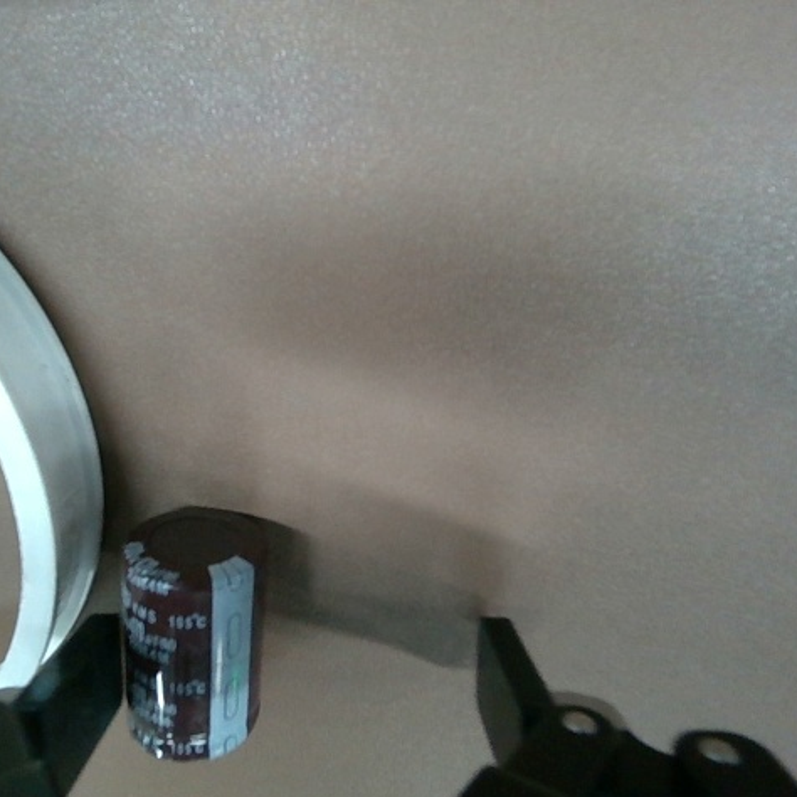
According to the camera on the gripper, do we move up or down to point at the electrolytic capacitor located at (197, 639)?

up

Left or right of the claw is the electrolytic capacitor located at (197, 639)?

left

